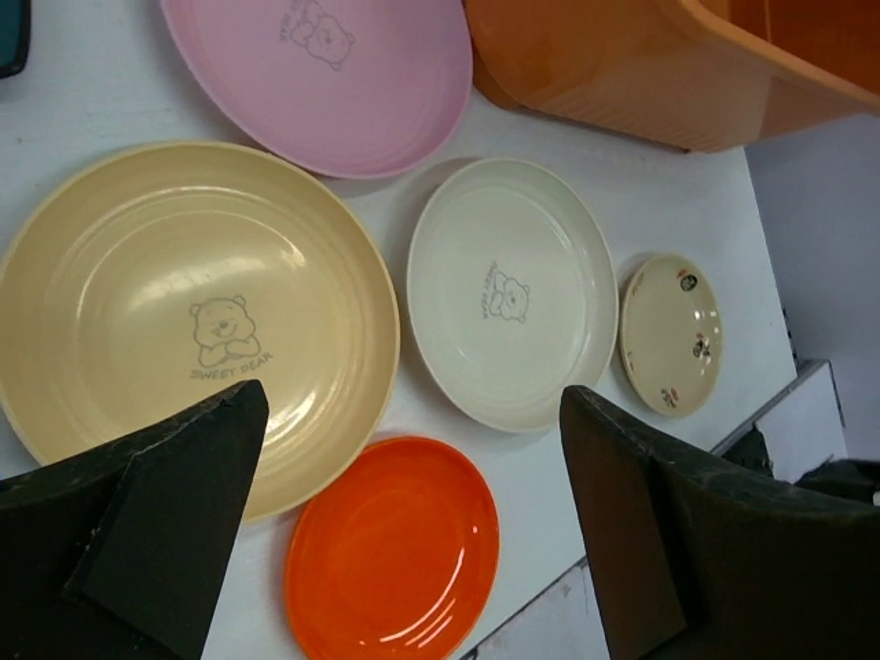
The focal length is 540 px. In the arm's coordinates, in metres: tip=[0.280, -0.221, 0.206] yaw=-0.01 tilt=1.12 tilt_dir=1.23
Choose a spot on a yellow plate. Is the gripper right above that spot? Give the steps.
Yellow plate: at (179, 316)
Spot straight below the gripper: (239, 400)
Gap right in the picture: about -0.033 m
Gap up in the picture: about 0.044 m
Picture right, in the arm's axes = (cos(yaw), sin(yaw)) = (cos(-0.01), sin(-0.01)) = (1.000, -0.010)
Picture up, in the arm's axes = (-sin(yaw), cos(yaw)) = (0.010, 1.000)
Move = gap right * picture right + gap up * picture up = -0.033 * (1.000, -0.010) + 0.044 * (0.010, 1.000) = (-0.033, 0.044) m
New position = tip + move = (0.280, -0.221) + (-0.033, 0.044) = (0.247, -0.177) m
Distance to move = sqrt((-0.033)^2 + 0.044^2) = 0.055 m
Lined up (within 0.02 m)? 0.055 >= 0.02, so no
